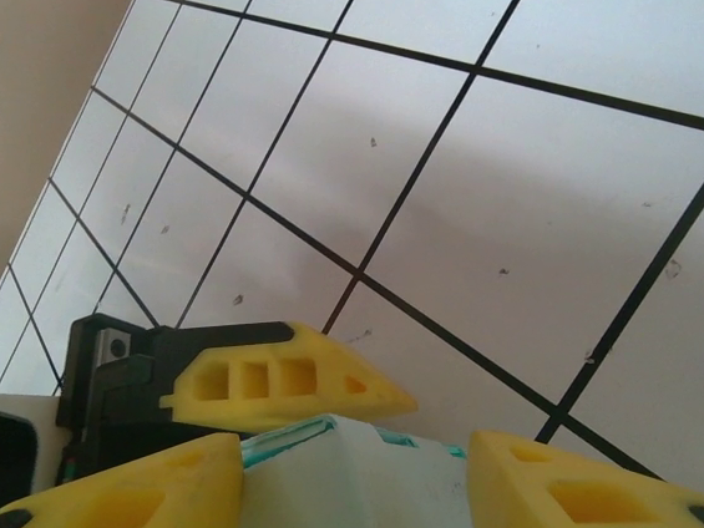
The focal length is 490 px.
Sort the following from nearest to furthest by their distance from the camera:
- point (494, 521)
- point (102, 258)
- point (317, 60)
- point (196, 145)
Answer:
point (494, 521) → point (317, 60) → point (196, 145) → point (102, 258)

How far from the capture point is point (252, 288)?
0.855ft

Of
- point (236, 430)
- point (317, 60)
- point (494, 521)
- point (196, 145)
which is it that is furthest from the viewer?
point (196, 145)

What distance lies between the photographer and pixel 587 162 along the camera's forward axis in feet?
0.56

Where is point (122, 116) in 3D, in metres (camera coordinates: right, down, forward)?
(-0.195, -0.125, 0.416)

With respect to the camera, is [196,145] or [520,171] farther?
[196,145]

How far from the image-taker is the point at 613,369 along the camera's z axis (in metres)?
0.15

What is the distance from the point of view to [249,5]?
33.5cm

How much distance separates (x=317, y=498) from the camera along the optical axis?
0.08m

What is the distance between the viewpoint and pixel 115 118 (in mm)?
423

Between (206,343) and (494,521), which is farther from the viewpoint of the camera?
(206,343)

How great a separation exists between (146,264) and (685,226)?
11.92 inches

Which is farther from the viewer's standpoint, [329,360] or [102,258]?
[102,258]

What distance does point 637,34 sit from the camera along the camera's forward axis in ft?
0.57

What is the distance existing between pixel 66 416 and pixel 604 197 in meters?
0.18

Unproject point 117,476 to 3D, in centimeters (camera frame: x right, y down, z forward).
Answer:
(-3.5, 3.2, 7.2)

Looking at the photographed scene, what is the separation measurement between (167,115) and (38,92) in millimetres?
236

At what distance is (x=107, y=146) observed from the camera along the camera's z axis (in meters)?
0.42

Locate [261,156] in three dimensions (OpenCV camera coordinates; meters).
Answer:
(-0.053, -0.062, 0.285)

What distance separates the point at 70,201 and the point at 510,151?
1.319ft

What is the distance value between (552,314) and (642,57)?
0.304ft

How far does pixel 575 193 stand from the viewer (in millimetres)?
172

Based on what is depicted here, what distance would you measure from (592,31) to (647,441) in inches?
5.63
